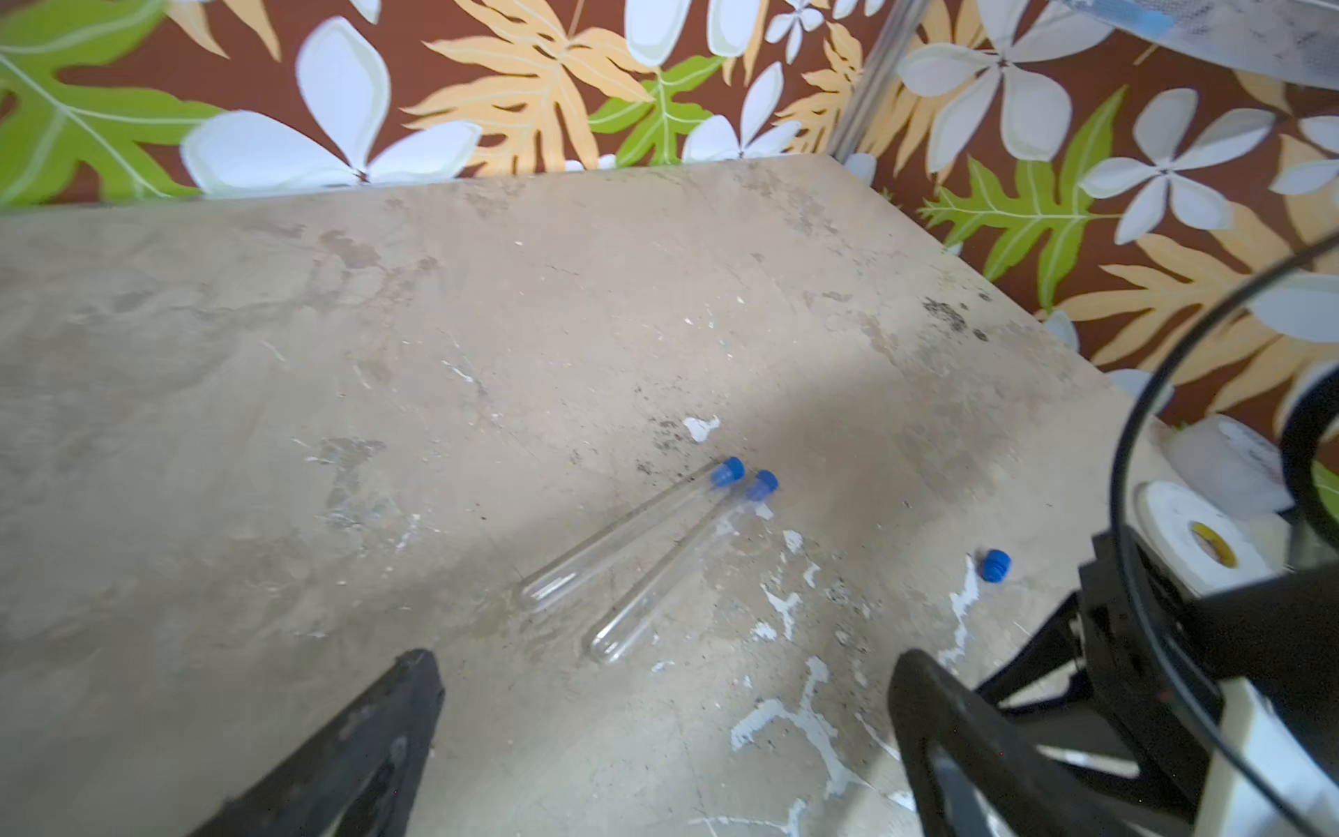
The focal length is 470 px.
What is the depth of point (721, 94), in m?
0.603
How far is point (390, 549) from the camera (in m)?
0.244
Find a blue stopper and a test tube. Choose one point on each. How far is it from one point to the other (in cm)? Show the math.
Blue stopper: pixel (997, 562), depth ≈ 33.5 cm
Test tube: pixel (597, 550), depth ≈ 27.3 cm
Offset across the image ≈ 27.8 cm
Depth offset = 33.5 - 27.3 = 6.2 cm
Straight-line distance = √(offset across the image² + depth offset²) = √(27.8² + 6.2²) = 28.5 cm
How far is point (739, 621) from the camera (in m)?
0.272
